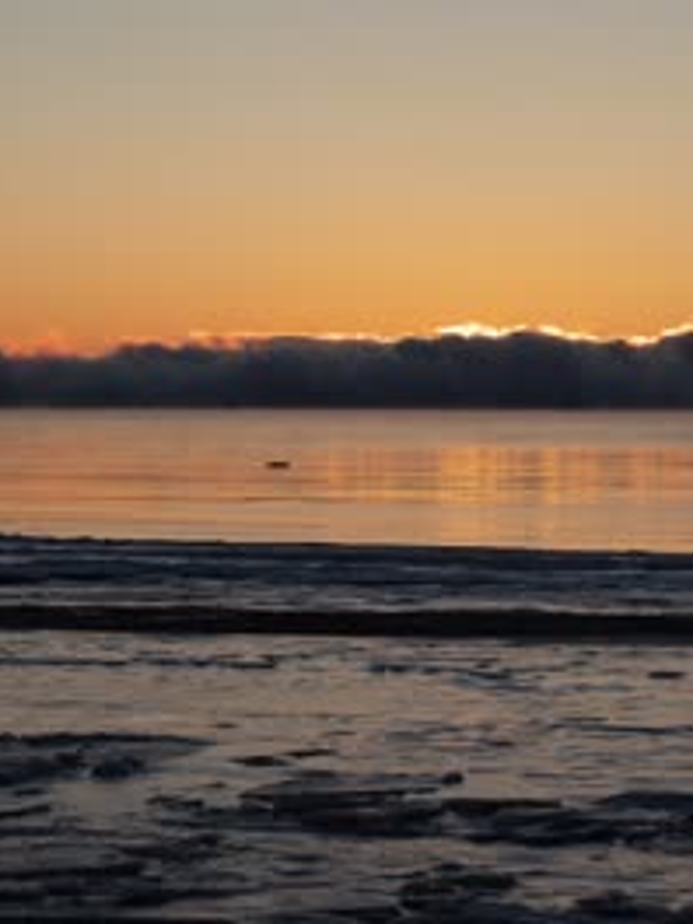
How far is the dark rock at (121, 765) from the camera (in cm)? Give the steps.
Edge pixels: (89, 770), (146, 764)
Physical size ~ 40.5 cm
Apparent size = sqrt((146 - 89)**2 + (770 - 764)**2) = 57 px
Focal length ~ 2180 px
Depth = focal length * physical size / apparent size = 2180 * 40.5 / 57 = 1548.9 cm
